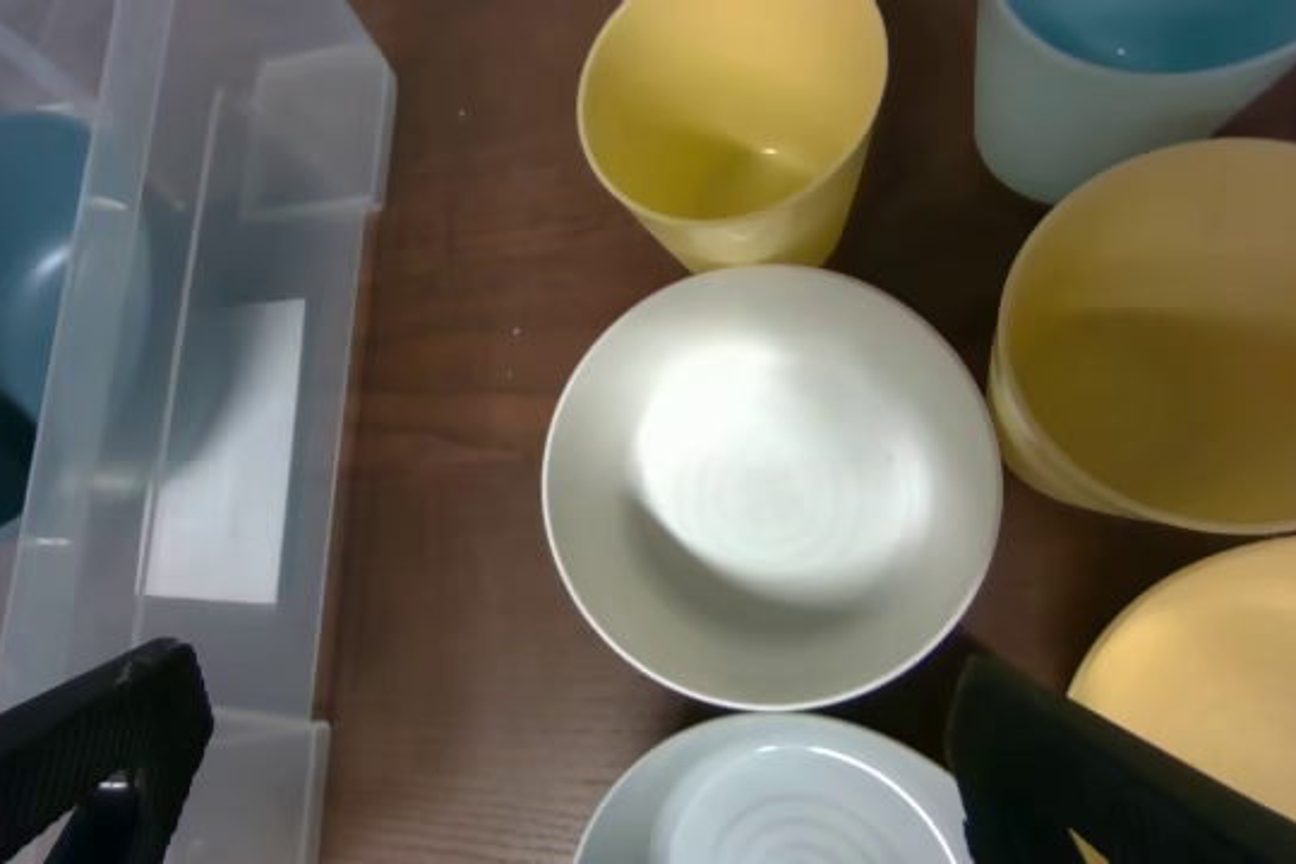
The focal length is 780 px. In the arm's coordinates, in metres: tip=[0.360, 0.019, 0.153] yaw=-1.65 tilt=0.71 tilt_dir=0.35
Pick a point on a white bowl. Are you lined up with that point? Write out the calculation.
White bowl: pixel (774, 464)
Spot straight below the gripper: (734, 646)
Error right in the image ≈ 0.012 m
Error up in the image ≈ 0.056 m
Image right, in the arm's axes = (cos(yaw), sin(yaw)) = (cos(-1.65), sin(-1.65)) = (-0.079, -0.997)
Image up, in the arm's axes = (-sin(yaw), cos(yaw)) = (0.997, -0.079)
Move = error right × image right + error up × image up = 0.012 × (-0.079, -0.997) + 0.056 × (0.997, -0.079) = (0.055, -0.016) m
Goal = tip + move = (0.360, 0.019) + (0.055, -0.016) = (0.415, 0.003) m
Length of the move = √(0.055² + (-0.016)²) = 0.057 m
Lined up (within 0.02 m)? 0.057 ≥ 0.02, so no
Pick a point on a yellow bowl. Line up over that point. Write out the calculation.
Yellow bowl: pixel (1210, 673)
Spot straight below the gripper: (734, 646)
Error right in the image ≈ 0.120 m
Error up in the image ≈ -0.005 m
Image right, in the arm's axes = (cos(yaw), sin(yaw)) = (cos(-1.65), sin(-1.65)) = (-0.079, -0.997)
Image up, in the arm's axes = (-sin(yaw), cos(yaw)) = (0.997, -0.079)
Move = error right × image right + error up × image up = 0.120 × (-0.079, -0.997) + (-0.005) × (0.997, -0.079) = (-0.014, -0.119) m
Goal = tip + move = (0.360, 0.019) + (-0.014, -0.119) = (0.346, -0.100) m
Length of the move = √((-0.014)² + (-0.119)²) = 0.120 m
Lined up to begin with (within 0.02 m)? 0.120 ≥ 0.02, so no
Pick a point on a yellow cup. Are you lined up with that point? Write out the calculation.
Yellow cup: pixel (730, 85)
Spot straight below the gripper: (734, 646)
Error right in the image ≈ 0.008 m
Error up in the image ≈ 0.168 m
Image right, in the arm's axes = (cos(yaw), sin(yaw)) = (cos(-1.65), sin(-1.65)) = (-0.079, -0.997)
Image up, in the arm's axes = (-sin(yaw), cos(yaw)) = (0.997, -0.079)
Move = error right × image right + error up × image up = 0.008 × (-0.079, -0.997) + 0.168 × (0.997, -0.079) = (0.167, -0.021) m
Goal = tip + move = (0.360, 0.019) + (0.167, -0.021) = (0.527, -0.002) m
Length of the move = √(0.167² + (-0.021)²) = 0.168 m
Lined up (within 0.02 m)? 0.168 ≥ 0.02, so no
